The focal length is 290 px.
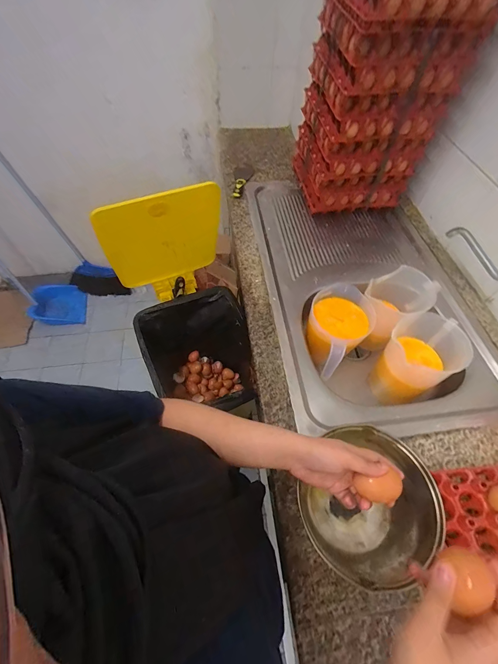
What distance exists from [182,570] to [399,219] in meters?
1.055

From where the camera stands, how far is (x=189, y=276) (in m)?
1.008

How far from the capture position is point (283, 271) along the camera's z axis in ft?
2.683

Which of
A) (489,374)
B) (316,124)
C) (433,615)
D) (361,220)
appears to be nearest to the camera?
(433,615)

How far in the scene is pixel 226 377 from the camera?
1229 millimetres

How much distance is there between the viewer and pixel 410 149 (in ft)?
2.677

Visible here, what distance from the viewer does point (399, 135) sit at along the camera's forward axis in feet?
2.535

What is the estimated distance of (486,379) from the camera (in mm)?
651

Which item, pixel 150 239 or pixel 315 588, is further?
pixel 150 239

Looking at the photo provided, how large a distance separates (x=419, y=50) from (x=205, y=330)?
92.4 cm

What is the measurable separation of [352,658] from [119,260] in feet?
3.061

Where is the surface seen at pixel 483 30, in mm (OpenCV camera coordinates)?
(485, -623, 607)

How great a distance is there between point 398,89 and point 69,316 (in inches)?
69.41

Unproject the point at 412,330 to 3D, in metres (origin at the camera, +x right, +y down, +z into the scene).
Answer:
(0.382, -0.004, 0.688)

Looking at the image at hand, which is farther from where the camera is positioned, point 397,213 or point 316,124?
point 397,213

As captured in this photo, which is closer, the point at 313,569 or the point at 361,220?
the point at 313,569

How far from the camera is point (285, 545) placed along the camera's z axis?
0.466 meters

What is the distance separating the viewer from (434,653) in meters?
0.226

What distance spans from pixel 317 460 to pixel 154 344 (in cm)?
86.3

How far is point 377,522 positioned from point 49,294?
1.897 m

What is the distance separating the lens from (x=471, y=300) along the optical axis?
0.773 m

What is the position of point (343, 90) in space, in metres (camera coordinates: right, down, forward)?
(0.222, -0.564, 0.688)

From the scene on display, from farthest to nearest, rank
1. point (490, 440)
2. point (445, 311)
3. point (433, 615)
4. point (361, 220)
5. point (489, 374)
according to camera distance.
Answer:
point (361, 220) > point (445, 311) > point (489, 374) > point (490, 440) > point (433, 615)
